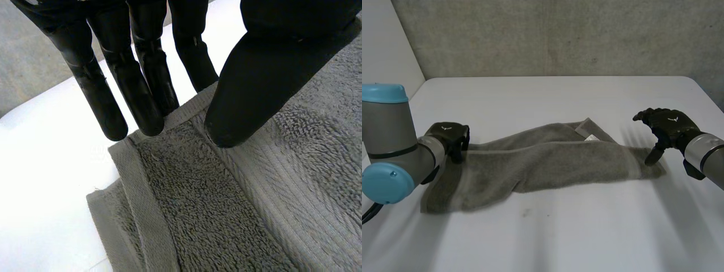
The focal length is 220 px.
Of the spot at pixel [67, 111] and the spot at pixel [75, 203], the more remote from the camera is the spot at pixel [67, 111].
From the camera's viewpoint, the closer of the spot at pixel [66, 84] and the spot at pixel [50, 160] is the spot at pixel [50, 160].
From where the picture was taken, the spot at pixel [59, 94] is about 513 mm away.
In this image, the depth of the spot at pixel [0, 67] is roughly 520 mm.
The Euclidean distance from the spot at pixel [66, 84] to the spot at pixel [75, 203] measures 409 mm.
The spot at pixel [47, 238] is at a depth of 228 mm.
